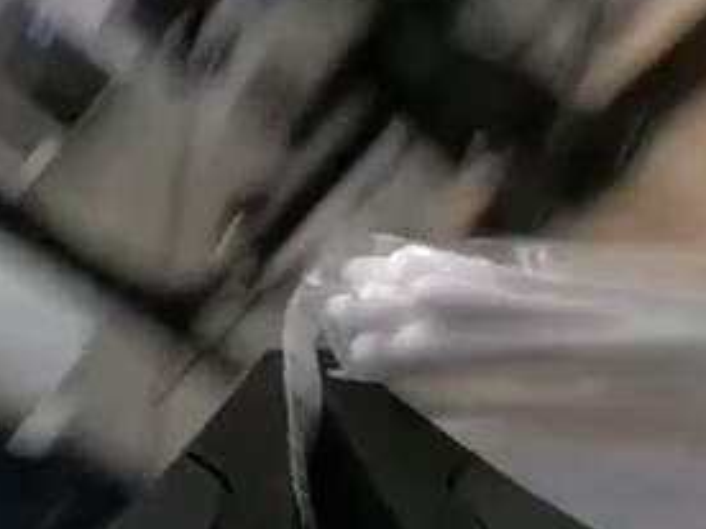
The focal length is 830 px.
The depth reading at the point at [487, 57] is 722 mm.
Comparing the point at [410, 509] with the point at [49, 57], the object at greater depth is the point at [49, 57].
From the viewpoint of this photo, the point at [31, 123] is 4185 mm away.
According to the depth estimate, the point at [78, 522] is 872 mm from the camera.
